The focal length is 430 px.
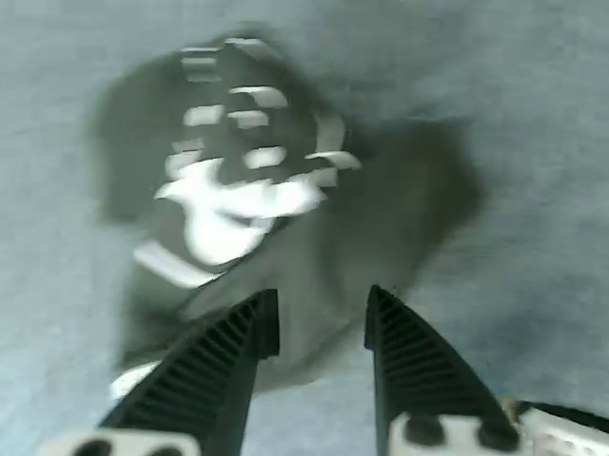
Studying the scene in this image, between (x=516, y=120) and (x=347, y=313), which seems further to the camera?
(x=347, y=313)

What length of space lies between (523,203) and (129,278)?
243 mm

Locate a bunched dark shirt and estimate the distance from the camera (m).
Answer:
(286, 210), 0.258 m

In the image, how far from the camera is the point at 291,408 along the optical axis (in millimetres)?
270

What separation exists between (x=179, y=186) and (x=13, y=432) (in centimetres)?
23.4

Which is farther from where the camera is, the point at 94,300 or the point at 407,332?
the point at 94,300

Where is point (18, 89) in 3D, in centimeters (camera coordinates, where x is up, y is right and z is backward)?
(9.5, -19.4, -29.4)

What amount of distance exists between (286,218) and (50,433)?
241mm

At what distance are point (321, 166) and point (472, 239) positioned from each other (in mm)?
94

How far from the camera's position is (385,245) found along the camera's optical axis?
0.808 feet

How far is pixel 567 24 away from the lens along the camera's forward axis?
0.708 ft

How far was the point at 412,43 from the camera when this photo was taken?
234 millimetres

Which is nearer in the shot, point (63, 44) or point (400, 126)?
point (400, 126)

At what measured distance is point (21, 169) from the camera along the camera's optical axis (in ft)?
0.976

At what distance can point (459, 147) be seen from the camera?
23.3 centimetres

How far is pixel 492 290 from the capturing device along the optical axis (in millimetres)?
236

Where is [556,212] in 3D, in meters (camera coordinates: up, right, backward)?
(0.009, 0.133, -0.225)

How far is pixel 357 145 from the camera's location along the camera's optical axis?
245mm
